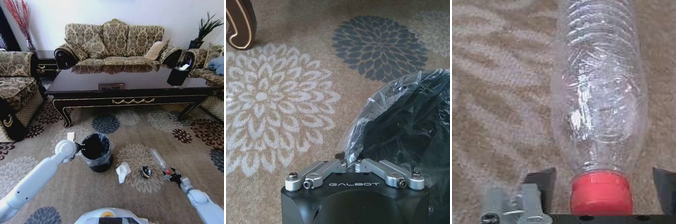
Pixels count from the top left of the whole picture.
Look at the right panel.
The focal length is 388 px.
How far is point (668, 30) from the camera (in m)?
0.40
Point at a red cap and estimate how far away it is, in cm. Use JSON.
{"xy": [600, 194], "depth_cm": 18.6}
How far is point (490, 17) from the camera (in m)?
0.32
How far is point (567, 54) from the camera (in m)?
0.25
